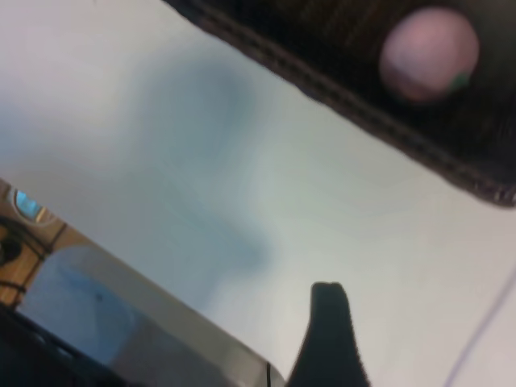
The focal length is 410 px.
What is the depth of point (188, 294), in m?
0.39
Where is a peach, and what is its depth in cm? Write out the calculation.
Location: (426, 52)
Endpoints: (403, 18), (452, 91)
Apparent size = sqrt((452 - 403)^2 + (91 - 18)^2) = 88 px
Real size: about 6.0 cm
Distance = focal length * real size / apparent size = 410 * 6.0 / 88 = 28.0 cm
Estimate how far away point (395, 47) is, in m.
0.29
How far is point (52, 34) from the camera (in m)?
0.44
